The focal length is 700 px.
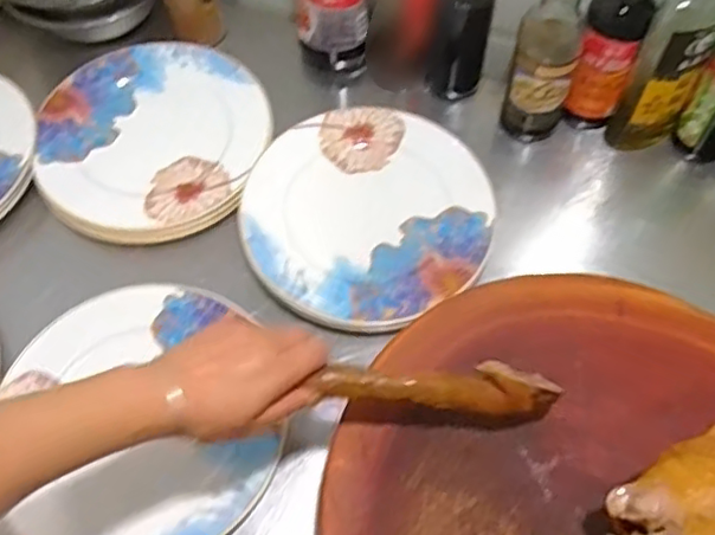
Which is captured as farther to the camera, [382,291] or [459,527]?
[382,291]

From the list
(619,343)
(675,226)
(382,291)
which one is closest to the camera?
(619,343)

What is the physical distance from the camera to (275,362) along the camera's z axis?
0.47 m

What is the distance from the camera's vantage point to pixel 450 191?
28.51 inches

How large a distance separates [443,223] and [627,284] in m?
0.19

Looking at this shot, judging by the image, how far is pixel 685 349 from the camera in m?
0.57

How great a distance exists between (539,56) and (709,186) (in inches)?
11.90

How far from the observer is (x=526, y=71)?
0.71 meters

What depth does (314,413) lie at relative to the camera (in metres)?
0.67

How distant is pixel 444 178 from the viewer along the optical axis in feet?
2.40

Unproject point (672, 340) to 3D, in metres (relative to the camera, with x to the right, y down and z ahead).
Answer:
(0.259, 0.060, 0.573)

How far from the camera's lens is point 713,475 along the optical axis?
440mm

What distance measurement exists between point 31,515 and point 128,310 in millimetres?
194

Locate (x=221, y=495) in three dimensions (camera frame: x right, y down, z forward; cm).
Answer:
(-11.4, 19.2, 58.9)

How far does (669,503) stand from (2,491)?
38.7 centimetres

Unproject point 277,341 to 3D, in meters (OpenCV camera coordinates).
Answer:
(-0.056, 0.052, 0.488)

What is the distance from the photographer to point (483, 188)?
28.36 inches

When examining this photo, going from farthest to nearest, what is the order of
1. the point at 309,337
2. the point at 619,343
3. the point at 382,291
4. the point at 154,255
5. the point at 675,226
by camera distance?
1. the point at 675,226
2. the point at 154,255
3. the point at 382,291
4. the point at 619,343
5. the point at 309,337

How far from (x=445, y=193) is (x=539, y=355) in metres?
0.21

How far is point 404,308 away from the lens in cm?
66.3

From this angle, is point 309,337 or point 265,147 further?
point 265,147

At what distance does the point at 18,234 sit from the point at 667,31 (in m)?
0.69
